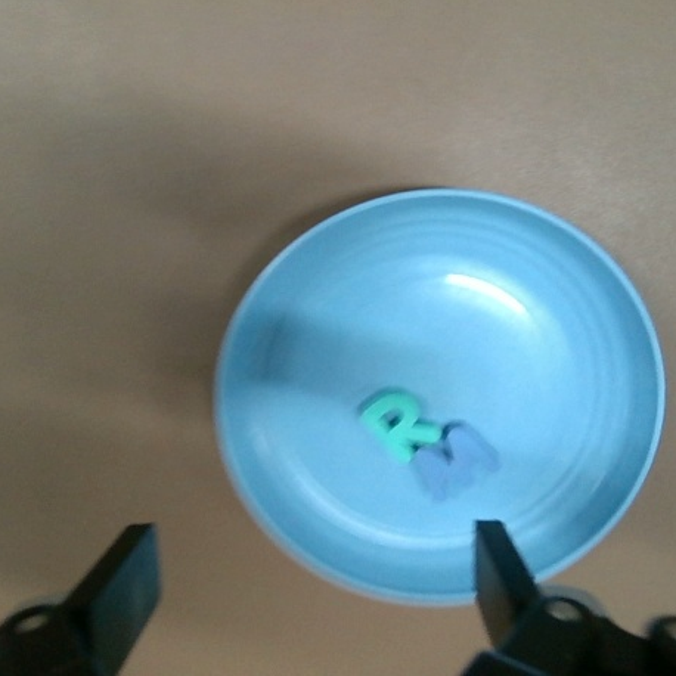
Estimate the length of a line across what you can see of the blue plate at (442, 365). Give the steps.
Physical size ≈ 19.8 cm
Opposite edges: (224, 460), (654, 330)
Apparent size = √((654 − 224)² + (460 − 330)²) = 449 px
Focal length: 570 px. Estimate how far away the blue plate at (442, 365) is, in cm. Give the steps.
Depth = focal length × physical size / apparent size = 570 × 19.8 / 449 = 25.1 cm
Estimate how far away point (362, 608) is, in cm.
31.1
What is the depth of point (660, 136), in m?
0.245
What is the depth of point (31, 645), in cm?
9.8
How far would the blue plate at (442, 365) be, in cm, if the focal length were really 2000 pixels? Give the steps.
Depth = focal length × physical size / apparent size = 2000 × 19.8 / 449 = 88.2 cm
